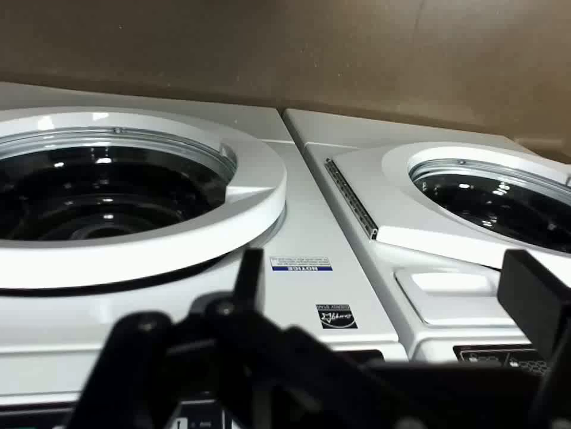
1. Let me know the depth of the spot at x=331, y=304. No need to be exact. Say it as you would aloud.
forty-six centimetres
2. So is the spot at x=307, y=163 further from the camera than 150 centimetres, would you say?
no
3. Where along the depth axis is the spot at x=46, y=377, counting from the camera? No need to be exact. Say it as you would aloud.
thirty-four centimetres
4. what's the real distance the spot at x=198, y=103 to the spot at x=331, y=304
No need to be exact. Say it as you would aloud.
eighty-four centimetres
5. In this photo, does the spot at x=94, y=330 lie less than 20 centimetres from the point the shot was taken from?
no
